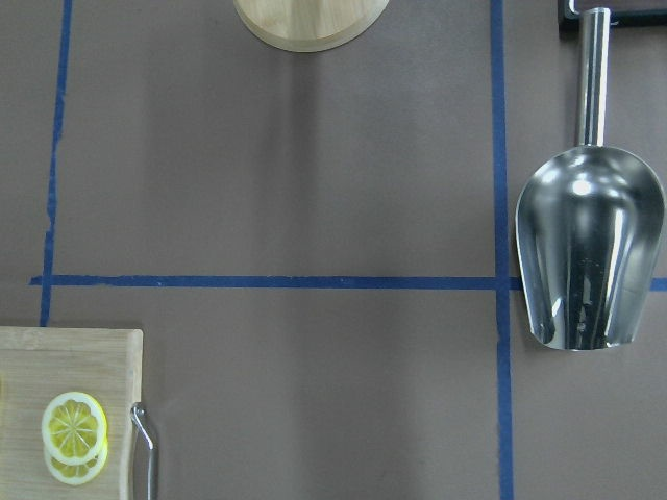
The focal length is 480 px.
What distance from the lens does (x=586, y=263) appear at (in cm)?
33.9

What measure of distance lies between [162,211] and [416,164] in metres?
0.228

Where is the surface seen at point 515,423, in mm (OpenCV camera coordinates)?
(137, 133, 366)

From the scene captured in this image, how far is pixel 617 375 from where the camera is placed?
14.07 inches

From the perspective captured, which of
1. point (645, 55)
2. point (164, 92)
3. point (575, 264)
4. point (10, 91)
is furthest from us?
point (10, 91)

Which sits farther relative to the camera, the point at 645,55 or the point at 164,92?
the point at 164,92

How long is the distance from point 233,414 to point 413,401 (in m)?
0.149

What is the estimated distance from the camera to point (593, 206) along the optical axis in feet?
1.097

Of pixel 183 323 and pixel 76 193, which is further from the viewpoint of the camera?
pixel 76 193

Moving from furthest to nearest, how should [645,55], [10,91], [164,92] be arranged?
[10,91] > [164,92] > [645,55]

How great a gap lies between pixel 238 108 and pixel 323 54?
8.9cm

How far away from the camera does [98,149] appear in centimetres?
44.9

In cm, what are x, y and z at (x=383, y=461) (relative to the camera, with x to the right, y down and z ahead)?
(3.8, 16.8, 37.9)

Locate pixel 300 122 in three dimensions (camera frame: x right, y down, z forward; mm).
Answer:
(-30, -109, 418)

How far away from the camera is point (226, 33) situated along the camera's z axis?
0.438 meters

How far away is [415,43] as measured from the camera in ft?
1.337

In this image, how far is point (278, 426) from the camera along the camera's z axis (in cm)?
39.6

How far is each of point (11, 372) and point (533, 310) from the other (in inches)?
17.30

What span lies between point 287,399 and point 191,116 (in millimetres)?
263

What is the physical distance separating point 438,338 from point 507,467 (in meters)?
0.108

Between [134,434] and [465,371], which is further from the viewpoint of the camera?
[134,434]

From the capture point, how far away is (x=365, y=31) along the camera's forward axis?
0.416 m

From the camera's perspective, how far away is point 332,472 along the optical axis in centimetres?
38.5
